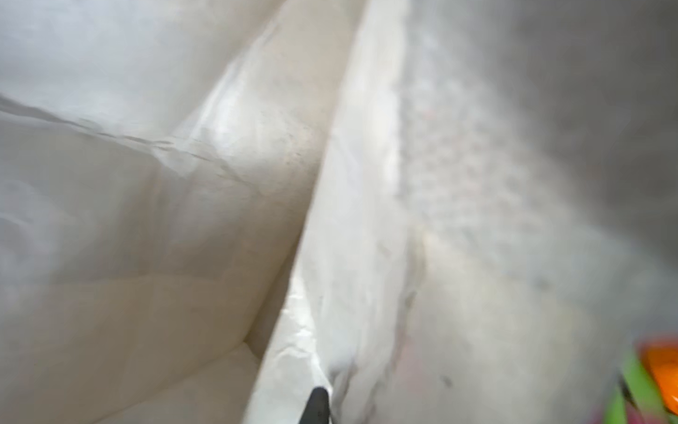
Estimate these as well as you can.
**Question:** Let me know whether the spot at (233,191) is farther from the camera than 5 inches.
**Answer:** yes

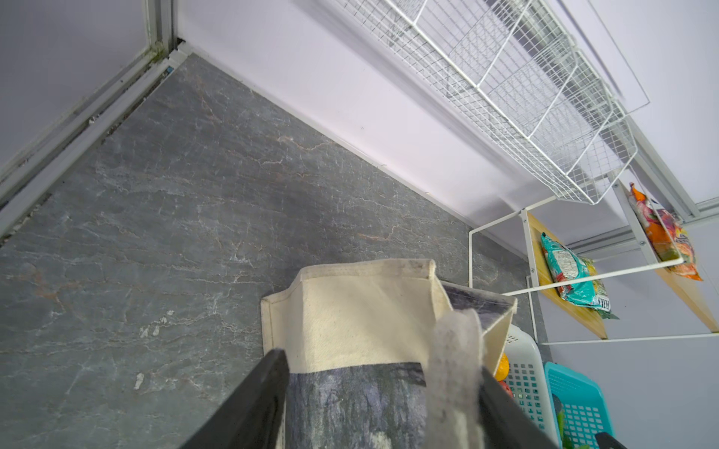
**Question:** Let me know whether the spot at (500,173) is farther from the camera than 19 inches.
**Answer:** yes

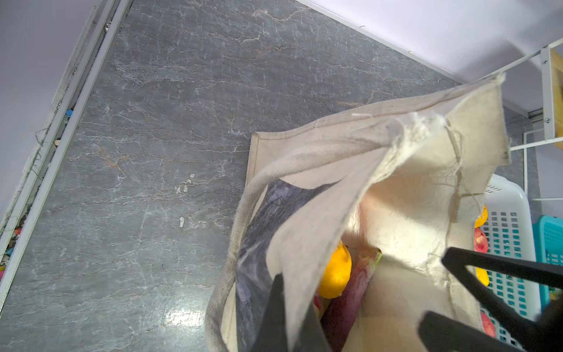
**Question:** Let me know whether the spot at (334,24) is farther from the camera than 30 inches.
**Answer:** no

